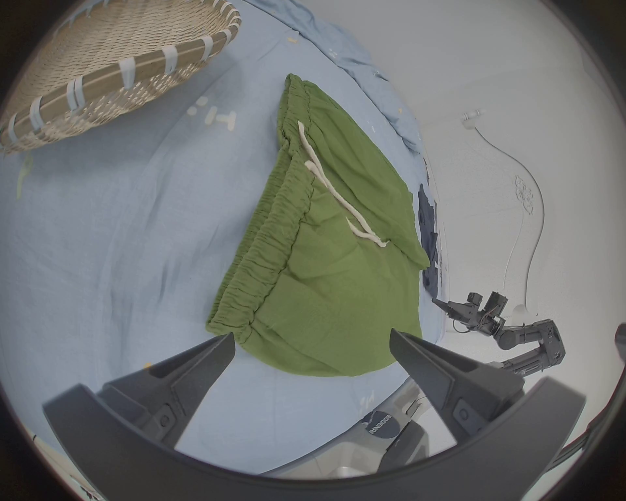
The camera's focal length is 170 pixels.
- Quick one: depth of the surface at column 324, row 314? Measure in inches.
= 5.8
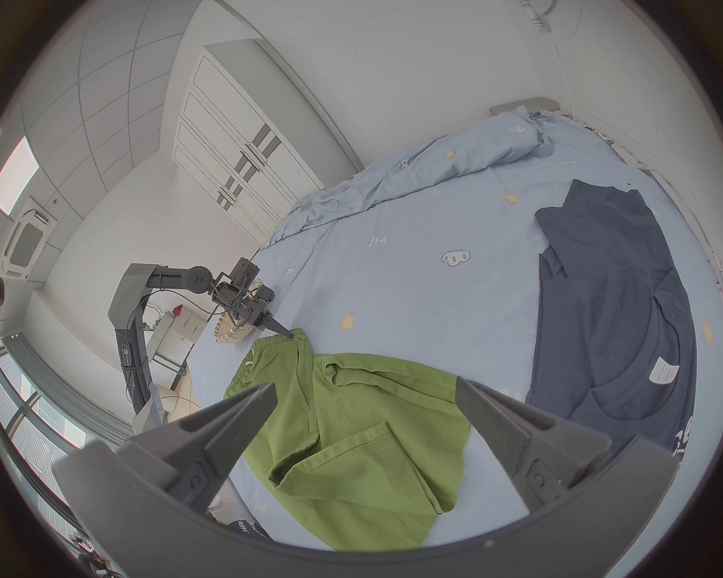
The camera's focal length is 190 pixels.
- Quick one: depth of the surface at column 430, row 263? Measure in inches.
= 13.9
